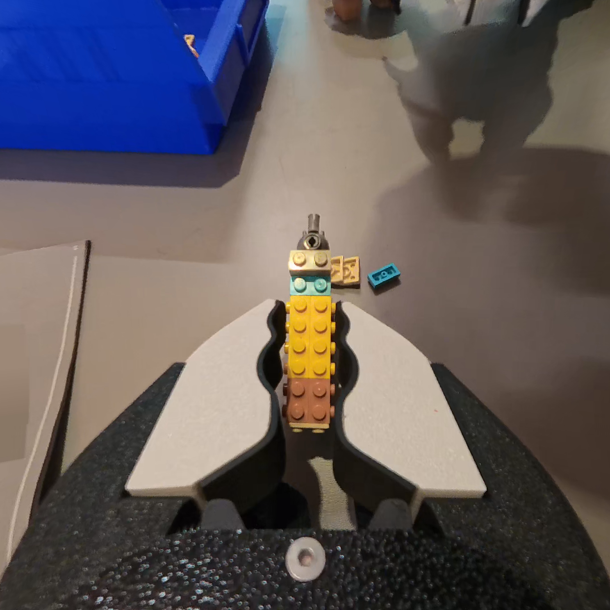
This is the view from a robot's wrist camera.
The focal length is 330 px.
**Question:** What is the distance between the surface at [427, 291] and the surface at [119, 133], measured point to point (millimeters)? Return JSON.
**Answer:** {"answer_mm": 225}

**Question:** Quick one: depth of the surface at [119, 133] (millimeters)? Return JSON.
**Answer:** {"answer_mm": 235}

**Question:** does the camera sit more than 330 mm from the surface at [215, 105]
Return JSON.
**Answer:** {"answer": false}

**Question:** camera to the surface at [427, 291] distance pls
Give it in millimeters. Return JSON.
**Answer:** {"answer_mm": 178}

